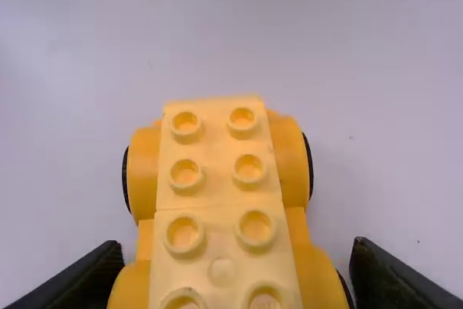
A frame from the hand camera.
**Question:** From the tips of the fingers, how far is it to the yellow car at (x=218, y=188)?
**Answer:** Approximately 3.2 centimeters

